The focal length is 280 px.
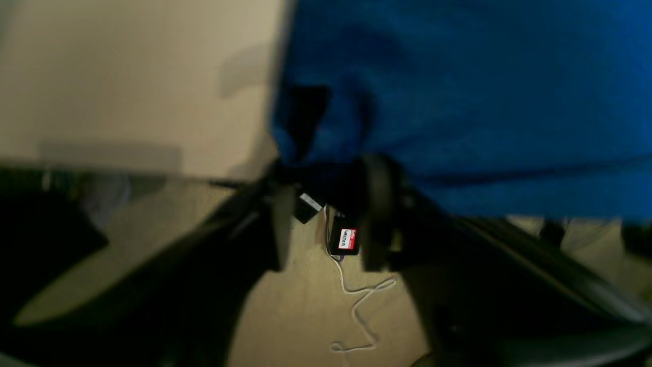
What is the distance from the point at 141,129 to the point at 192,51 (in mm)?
35

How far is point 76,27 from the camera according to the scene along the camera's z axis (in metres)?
0.09

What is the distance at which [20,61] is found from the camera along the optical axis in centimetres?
9.0

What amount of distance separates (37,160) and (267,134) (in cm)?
8.6

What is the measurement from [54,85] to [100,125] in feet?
0.06

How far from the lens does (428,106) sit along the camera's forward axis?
120 millimetres

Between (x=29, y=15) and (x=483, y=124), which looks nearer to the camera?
(x=29, y=15)

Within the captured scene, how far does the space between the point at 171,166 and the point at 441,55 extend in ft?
0.39

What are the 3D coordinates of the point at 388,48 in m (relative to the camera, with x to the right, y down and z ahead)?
(0.022, -0.053, 0.107)

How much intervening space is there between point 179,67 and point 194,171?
39mm

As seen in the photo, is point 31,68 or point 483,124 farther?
point 483,124

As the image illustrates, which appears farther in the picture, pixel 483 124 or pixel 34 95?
pixel 483 124

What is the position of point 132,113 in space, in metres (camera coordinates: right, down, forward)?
(-0.074, -0.027, 0.102)

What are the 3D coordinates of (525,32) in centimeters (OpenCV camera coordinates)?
(8.4, -6.7, 11.8)

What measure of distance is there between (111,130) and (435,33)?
0.424 ft

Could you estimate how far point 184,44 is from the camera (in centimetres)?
9.7

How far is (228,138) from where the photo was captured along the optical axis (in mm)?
110

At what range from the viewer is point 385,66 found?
4.33 inches

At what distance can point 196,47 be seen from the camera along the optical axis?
0.10 metres

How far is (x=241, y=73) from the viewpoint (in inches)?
4.09

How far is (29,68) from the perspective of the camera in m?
0.09
